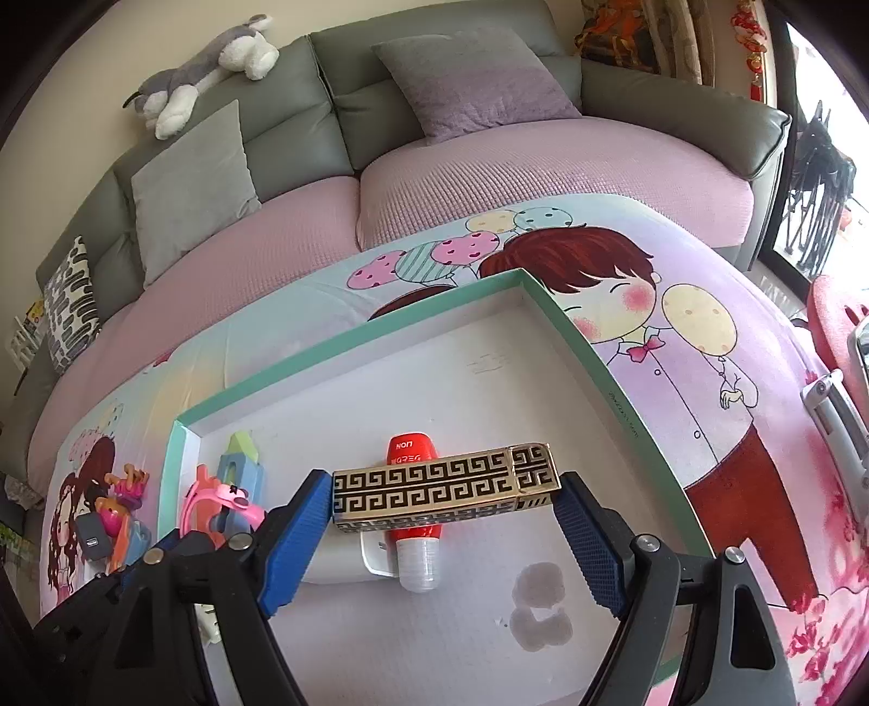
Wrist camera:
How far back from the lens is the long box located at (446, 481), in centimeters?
Its depth is about 11.1 cm.
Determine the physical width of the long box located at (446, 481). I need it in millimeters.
23 mm wide.
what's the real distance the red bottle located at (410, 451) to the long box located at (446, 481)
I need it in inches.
Best guess: 2.0 in.
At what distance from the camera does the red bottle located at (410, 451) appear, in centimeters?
The camera is 15.8 cm from the red bottle located at (410, 451).
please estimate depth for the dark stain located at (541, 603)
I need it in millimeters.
Roughly 120 mm.
